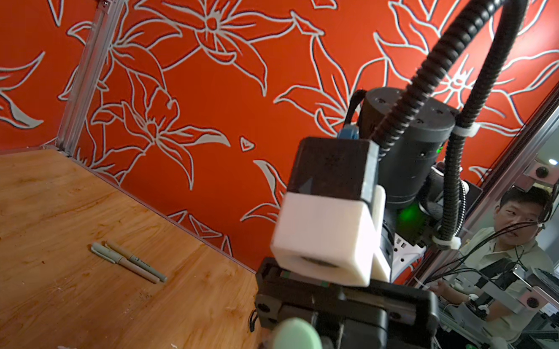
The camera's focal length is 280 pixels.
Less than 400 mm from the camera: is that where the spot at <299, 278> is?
Yes
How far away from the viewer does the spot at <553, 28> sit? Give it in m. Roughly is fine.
Somewhere near 0.62 m.
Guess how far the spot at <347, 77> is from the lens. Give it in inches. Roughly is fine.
28 in or so.
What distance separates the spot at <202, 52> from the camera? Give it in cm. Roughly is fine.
I'd estimate 74 cm.
